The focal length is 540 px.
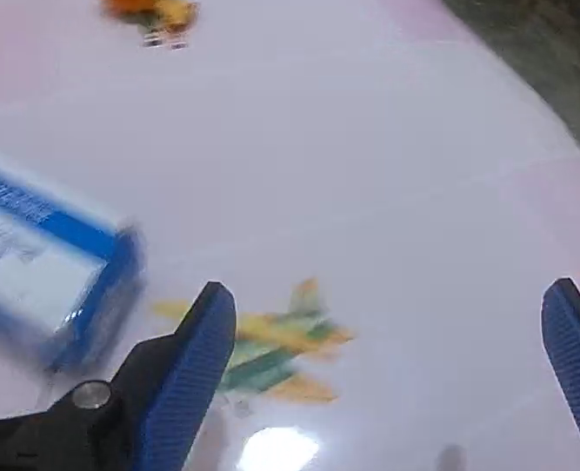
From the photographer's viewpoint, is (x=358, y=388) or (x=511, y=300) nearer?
(x=358, y=388)

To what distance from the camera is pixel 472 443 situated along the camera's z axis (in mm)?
158

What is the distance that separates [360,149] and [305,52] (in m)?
0.070

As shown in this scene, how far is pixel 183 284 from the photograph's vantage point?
180 millimetres

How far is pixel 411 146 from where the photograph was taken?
0.233 meters

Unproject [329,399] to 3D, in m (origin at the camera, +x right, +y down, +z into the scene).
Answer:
(0.011, 0.052, 0.163)

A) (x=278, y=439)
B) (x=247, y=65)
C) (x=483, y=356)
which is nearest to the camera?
(x=278, y=439)

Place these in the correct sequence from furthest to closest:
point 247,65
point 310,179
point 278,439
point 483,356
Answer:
point 247,65
point 310,179
point 483,356
point 278,439

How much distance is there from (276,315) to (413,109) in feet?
0.420

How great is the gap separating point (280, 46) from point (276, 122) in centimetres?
5.7

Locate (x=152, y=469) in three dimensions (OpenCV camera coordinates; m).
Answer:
(-0.022, 0.036, 0.075)

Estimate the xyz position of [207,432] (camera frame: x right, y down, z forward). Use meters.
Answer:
(-0.026, 0.059, 0.152)

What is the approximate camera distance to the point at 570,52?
1189 millimetres

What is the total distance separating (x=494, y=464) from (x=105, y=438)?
12.9cm

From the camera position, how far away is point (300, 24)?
27.6 centimetres

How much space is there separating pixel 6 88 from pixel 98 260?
0.428 ft

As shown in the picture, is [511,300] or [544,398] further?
[511,300]

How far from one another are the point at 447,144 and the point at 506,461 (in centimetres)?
14.4

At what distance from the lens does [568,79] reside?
3.641 ft

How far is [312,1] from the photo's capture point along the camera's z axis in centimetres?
29.2

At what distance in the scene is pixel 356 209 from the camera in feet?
0.684

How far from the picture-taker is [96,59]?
237 mm

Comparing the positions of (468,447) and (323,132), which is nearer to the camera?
(468,447)
